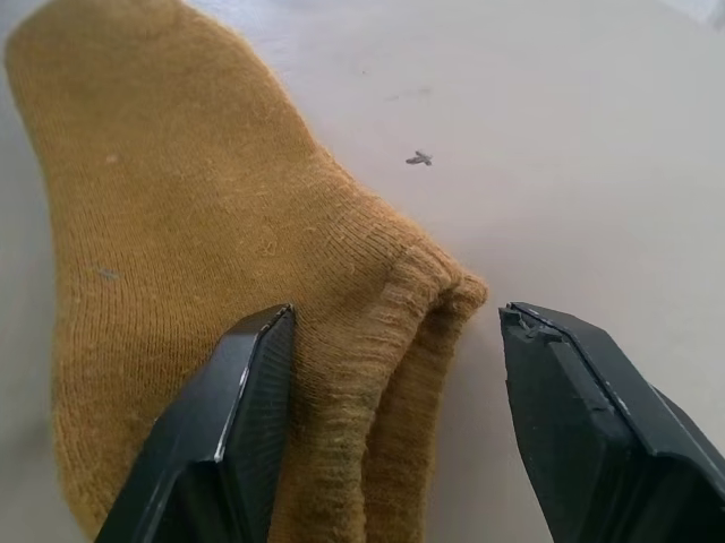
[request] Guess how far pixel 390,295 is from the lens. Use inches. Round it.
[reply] 4 inches
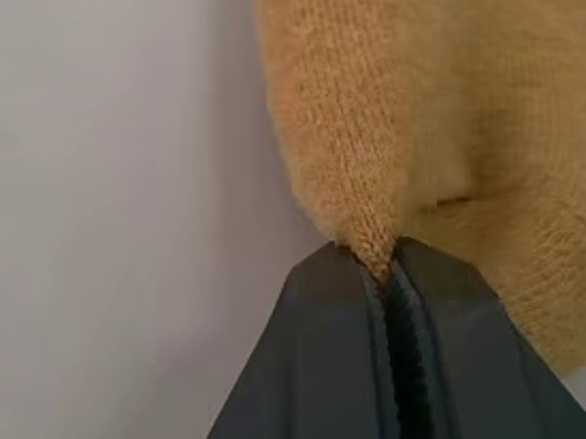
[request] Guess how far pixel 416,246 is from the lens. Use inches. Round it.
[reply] 4 inches
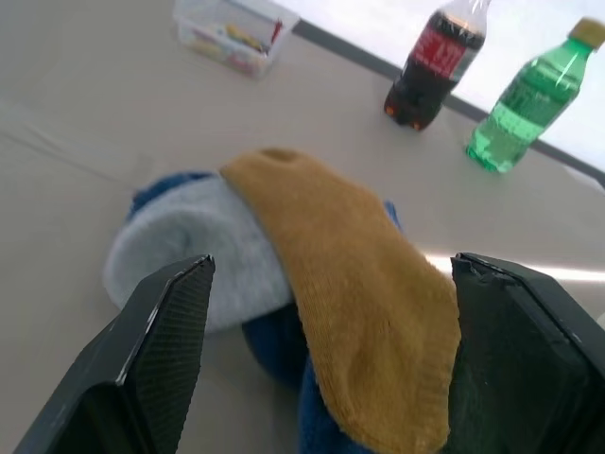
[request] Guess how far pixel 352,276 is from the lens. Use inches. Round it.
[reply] 6 inches
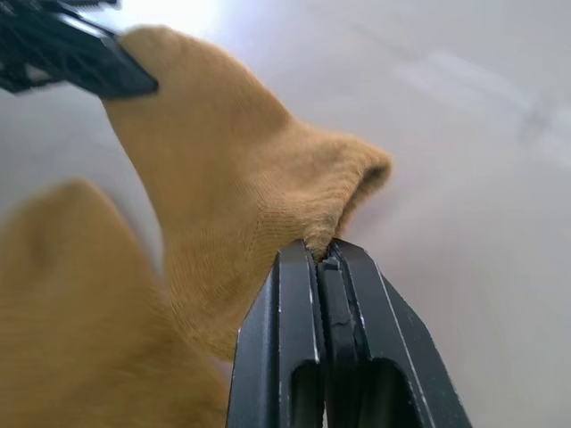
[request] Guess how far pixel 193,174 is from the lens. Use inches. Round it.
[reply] 6 inches
